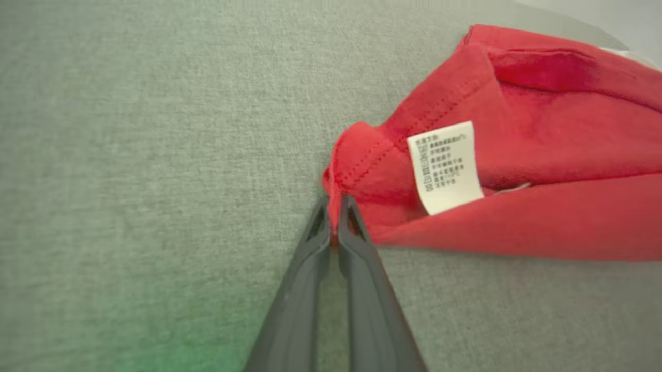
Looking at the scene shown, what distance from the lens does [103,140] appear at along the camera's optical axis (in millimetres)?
90

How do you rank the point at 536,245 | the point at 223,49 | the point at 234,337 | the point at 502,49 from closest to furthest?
the point at 234,337
the point at 536,245
the point at 223,49
the point at 502,49

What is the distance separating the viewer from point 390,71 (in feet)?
0.474

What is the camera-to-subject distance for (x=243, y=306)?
0.078 metres

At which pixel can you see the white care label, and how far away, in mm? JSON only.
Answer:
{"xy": [445, 167], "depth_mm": 94}

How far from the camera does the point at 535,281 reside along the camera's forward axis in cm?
10.6

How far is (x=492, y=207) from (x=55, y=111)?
0.169m

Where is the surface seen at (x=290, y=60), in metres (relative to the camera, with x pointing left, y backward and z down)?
(0.020, -0.130, -0.061)

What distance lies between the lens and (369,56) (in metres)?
0.147

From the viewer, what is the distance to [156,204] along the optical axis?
0.085 metres

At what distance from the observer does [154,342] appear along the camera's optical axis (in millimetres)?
70

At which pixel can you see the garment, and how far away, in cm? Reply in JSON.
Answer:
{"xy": [516, 154], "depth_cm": 11.3}

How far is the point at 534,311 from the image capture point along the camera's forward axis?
100 mm

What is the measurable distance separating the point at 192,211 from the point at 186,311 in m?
0.031

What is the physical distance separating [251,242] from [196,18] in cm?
12.6

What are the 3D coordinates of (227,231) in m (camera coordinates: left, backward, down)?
(0.034, -0.086, 0.018)

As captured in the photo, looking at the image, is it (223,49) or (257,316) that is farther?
(223,49)

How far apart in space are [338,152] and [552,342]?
0.383 ft

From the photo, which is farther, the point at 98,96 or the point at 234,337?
the point at 98,96
